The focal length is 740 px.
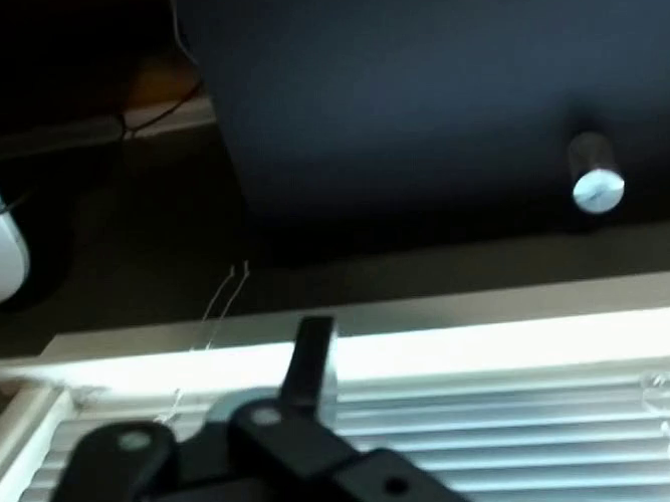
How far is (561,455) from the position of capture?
1.851 feet

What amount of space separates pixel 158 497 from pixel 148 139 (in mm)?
1331

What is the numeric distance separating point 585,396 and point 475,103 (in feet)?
0.996

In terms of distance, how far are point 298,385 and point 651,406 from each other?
53.1cm

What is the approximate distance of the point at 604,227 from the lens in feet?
2.529

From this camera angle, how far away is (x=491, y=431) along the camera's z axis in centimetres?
60.7

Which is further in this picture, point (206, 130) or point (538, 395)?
point (206, 130)

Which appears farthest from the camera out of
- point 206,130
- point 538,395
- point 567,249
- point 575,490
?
point 206,130

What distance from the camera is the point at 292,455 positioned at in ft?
0.350

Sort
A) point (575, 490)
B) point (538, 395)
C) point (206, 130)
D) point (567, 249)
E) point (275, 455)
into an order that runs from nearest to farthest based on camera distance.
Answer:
point (275, 455), point (575, 490), point (538, 395), point (567, 249), point (206, 130)

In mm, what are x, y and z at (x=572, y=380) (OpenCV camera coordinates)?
(208, 113, 629)

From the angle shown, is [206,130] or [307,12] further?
[206,130]

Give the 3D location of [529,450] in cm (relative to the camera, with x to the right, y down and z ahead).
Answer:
(15.7, 16.0, 57.8)

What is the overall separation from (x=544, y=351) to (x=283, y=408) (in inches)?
21.85

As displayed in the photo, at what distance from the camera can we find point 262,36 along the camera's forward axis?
28.77 inches

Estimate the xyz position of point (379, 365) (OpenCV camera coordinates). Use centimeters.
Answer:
(4.2, 10.8, 68.6)

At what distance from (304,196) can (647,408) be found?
42.2 cm

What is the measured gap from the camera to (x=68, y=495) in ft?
0.325

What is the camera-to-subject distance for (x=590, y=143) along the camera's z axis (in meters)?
0.694

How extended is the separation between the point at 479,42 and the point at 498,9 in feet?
0.114

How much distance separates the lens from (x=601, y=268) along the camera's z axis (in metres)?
0.714

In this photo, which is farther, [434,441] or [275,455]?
[434,441]

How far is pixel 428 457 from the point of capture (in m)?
0.604
